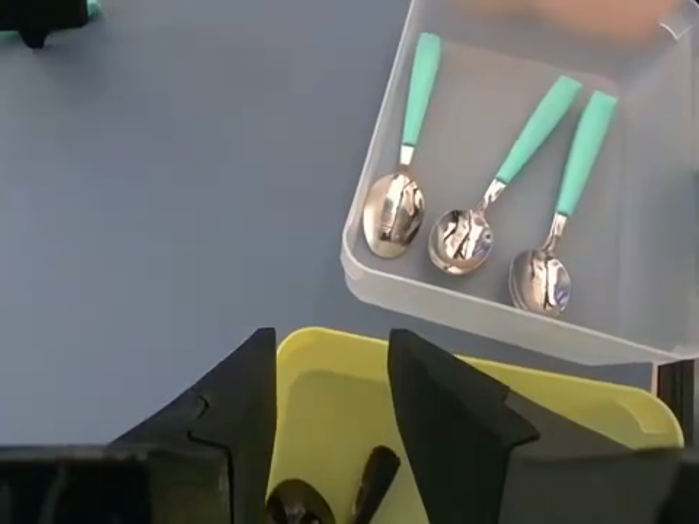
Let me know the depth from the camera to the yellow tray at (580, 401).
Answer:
9.1 in
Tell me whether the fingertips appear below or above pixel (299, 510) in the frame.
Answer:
Above
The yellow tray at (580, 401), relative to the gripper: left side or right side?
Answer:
Right
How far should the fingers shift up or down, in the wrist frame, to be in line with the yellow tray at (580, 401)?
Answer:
Down by 3.4 in
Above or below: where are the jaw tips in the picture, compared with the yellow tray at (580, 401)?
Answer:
Above
